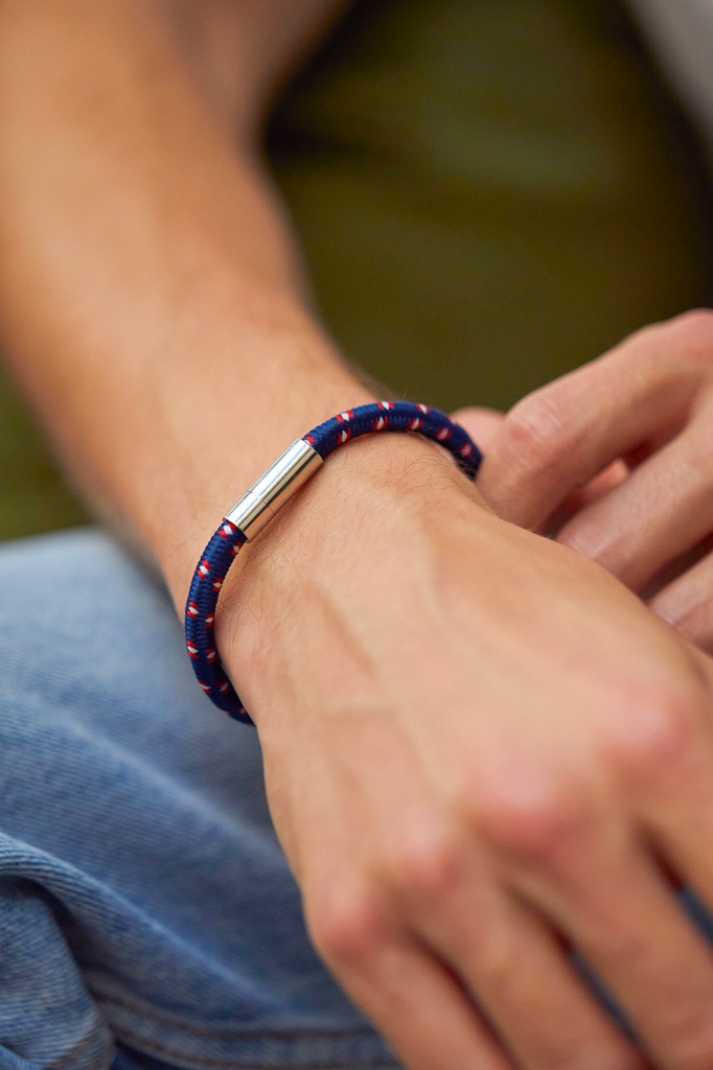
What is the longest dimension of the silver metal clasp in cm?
It measures roughly 1.9 centimetres.
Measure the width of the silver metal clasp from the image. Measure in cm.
Something like 0.6 centimetres.
